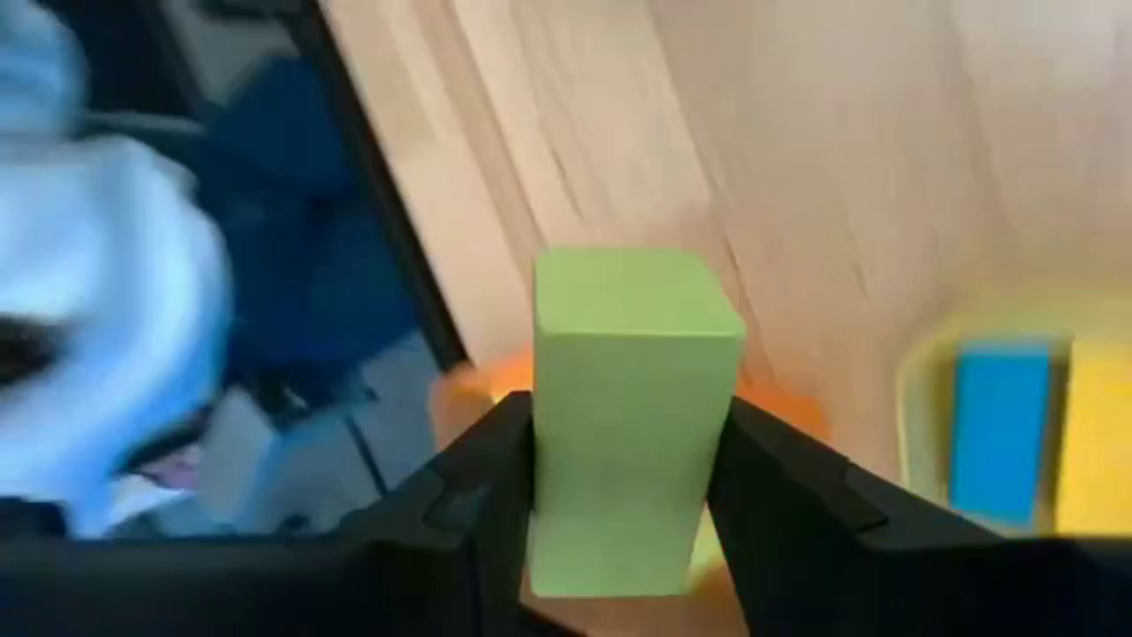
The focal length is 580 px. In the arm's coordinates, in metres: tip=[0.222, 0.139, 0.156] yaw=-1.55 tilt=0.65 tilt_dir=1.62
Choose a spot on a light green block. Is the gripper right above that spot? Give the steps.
Light green block: at (632, 416)
Going straight down, the gripper lands at: (618, 412)
Gap right in the image ≈ 0.012 m
Gap up in the image ≈ 0.012 m
Image right, in the arm's axes = (cos(yaw), sin(yaw)) = (cos(-1.55), sin(-1.55)) = (0.021, -1.000)
Image up, in the arm's axes = (-sin(yaw), cos(yaw)) = (1.000, 0.021)
Move = gap right × image right + gap up × image up = 0.012 × (0.021, -1.000) + 0.012 × (1.000, 0.021) = (0.012, -0.012) m
Target = tip + move = (0.222, 0.139) + (0.012, -0.012) = (0.234, 0.127) m
Distance to move = √(0.012² + (-0.012)²) = 0.017 m
Lined up (within 0.02 m)? 0.017 < 0.02, so yes
